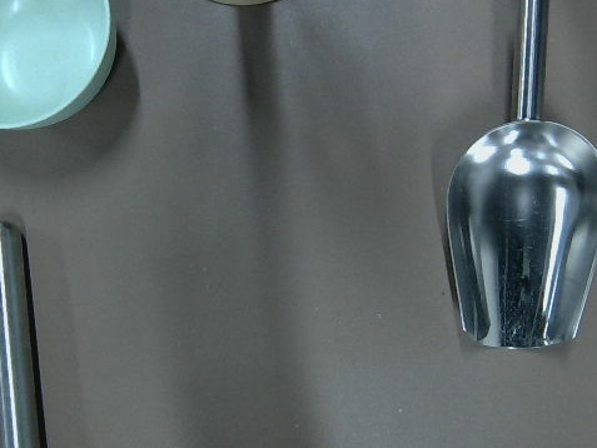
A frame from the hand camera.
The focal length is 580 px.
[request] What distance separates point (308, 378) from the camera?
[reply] The depth is 15.5 inches.
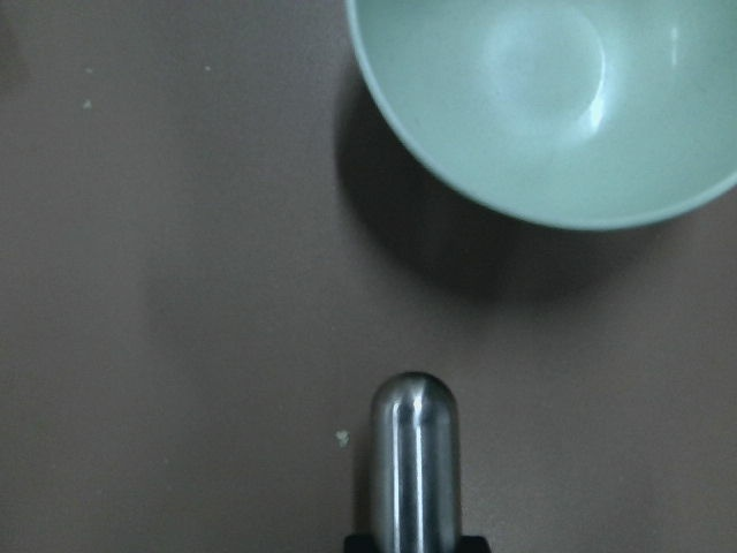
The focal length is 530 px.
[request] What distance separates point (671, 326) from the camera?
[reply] The depth is 7.9 inches.
